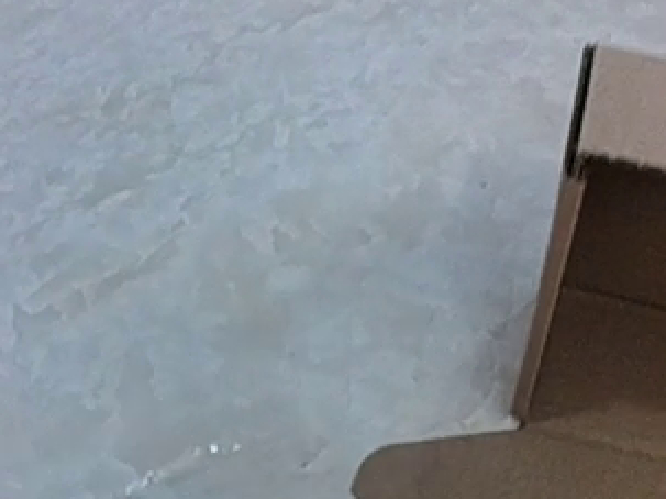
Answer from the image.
Query: Identify whichever of the surface at 548,49 and the surface at 401,366 lies farther from the camera. Tell me briefly.
Result: Farther: the surface at 548,49
Query: Identify whichever of the surface at 515,86 and the surface at 431,234 lies farther from the camera. Tell me briefly.
Result: Farther: the surface at 515,86
Query: Identify whichever of the surface at 326,286 and the surface at 587,38 lies farther from the camera. Tell me briefly.
Result: Farther: the surface at 587,38
Query: Could you work out the distance between the surface at 587,38 and the surface at 401,366? Answer in a sentence.
Result: They're about 21.0 centimeters apart.
Query: Tell me how far it is between the surface at 515,86 and the surface at 548,49. Tell me briefly.
Result: ~3.5 centimeters
Query: Estimate how far the surface at 431,234 lies from the surface at 385,73 in the physical scene. Tell me briefly.
Result: About 10.3 centimeters apart.
